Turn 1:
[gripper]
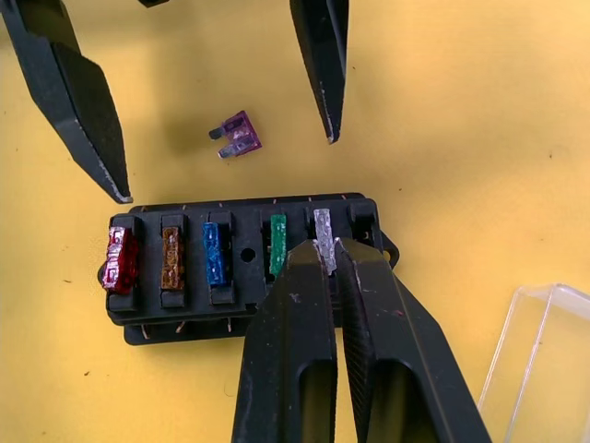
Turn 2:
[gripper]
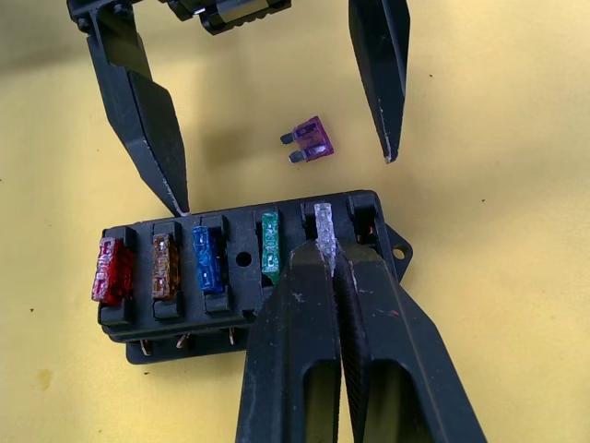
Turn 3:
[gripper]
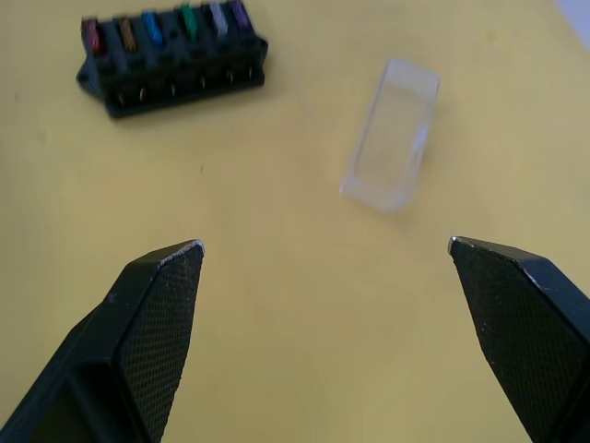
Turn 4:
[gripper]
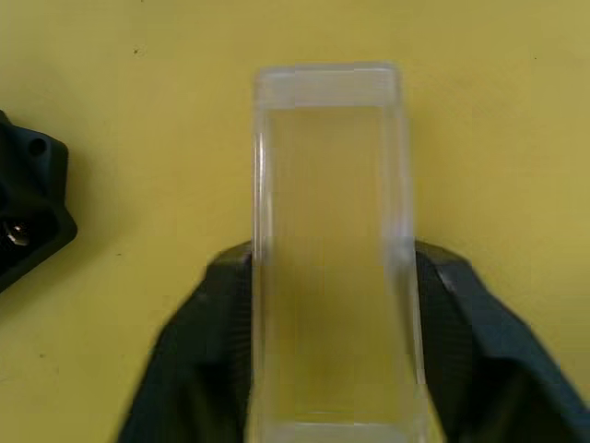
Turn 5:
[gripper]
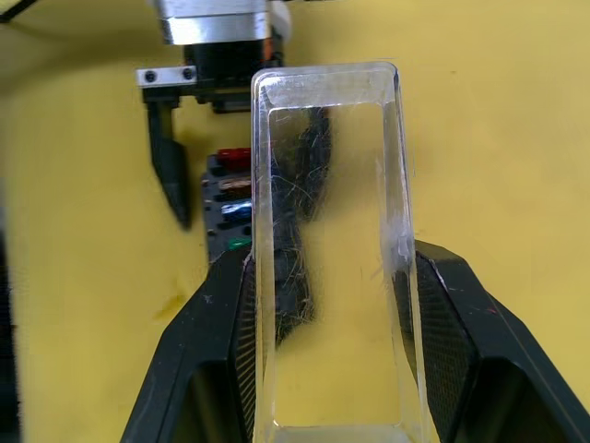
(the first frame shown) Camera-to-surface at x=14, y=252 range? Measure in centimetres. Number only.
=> 14.2
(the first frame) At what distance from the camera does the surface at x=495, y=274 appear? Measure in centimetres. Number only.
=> 14.6
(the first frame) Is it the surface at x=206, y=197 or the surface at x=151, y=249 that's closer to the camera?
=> surface at x=151, y=249
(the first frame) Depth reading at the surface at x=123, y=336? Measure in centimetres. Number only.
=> 13.5
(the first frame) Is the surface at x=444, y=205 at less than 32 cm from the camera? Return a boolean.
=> true
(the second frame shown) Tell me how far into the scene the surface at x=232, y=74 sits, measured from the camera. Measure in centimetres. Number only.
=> 17.1
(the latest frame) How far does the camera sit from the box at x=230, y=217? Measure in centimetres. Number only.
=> 18.7
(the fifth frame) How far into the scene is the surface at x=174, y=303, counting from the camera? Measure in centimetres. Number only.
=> 19.5
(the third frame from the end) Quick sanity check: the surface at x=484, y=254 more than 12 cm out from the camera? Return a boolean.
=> false
